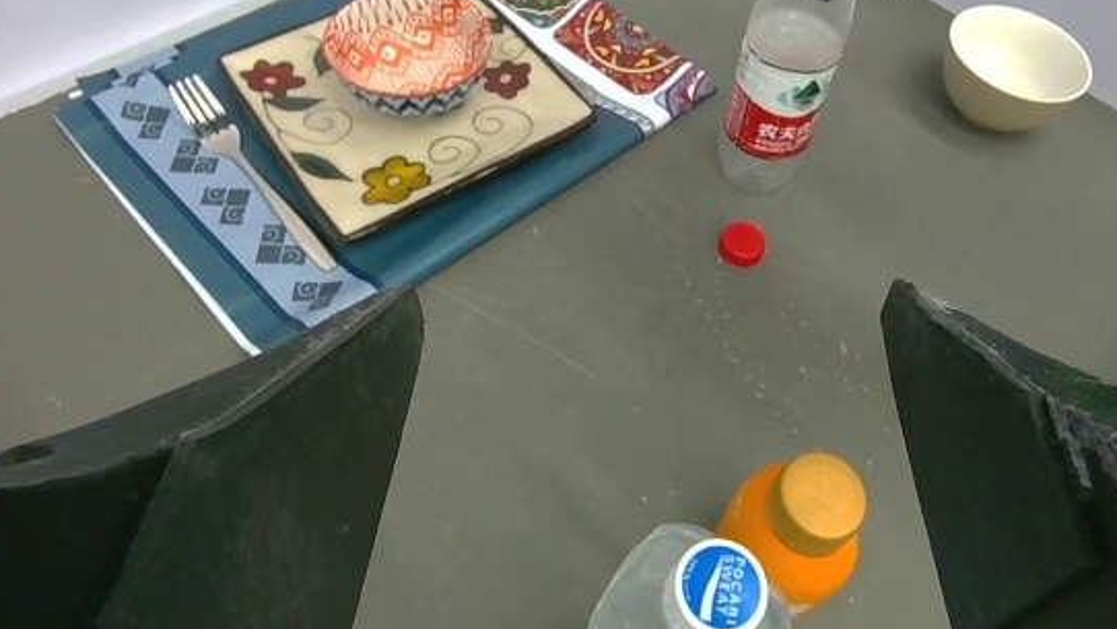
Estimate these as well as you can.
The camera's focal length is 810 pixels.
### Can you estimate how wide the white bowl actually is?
About 11.8 cm

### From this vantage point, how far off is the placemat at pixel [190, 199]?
About 54.4 cm

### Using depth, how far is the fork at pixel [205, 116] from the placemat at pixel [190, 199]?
About 7.0 cm

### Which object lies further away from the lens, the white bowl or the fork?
The white bowl

